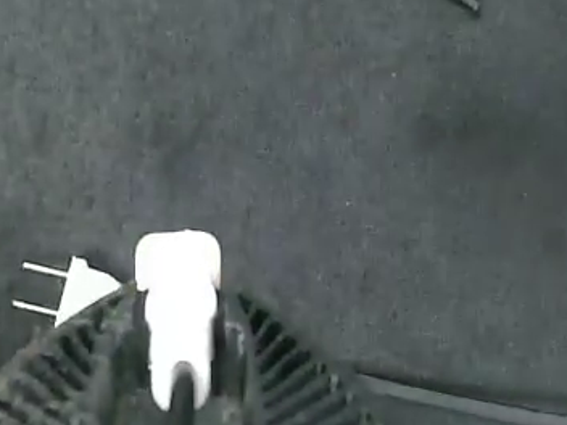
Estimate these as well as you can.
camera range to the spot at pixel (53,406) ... 3.7in
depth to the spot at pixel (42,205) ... 9.3in
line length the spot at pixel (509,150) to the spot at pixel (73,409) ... 6.9in
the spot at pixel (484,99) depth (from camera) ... 9.1in
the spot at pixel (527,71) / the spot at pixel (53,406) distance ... 7.3in
